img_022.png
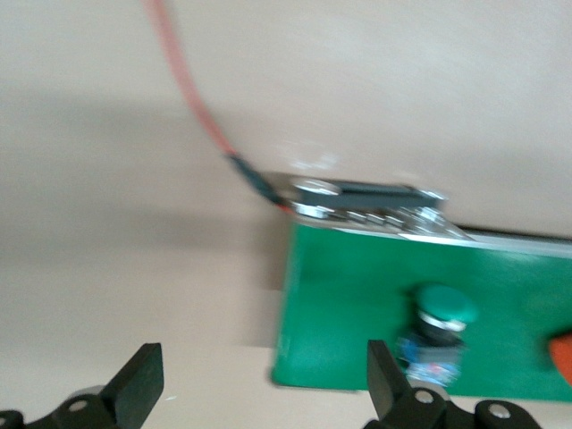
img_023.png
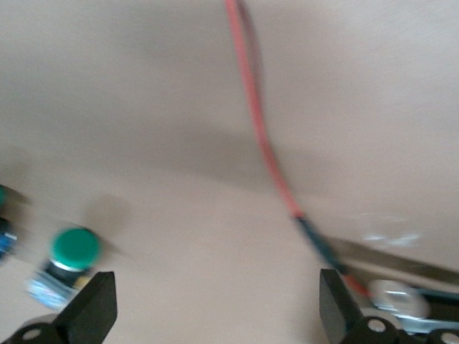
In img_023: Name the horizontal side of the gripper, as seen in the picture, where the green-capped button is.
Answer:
Left.
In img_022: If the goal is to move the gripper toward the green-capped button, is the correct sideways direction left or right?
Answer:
Right.
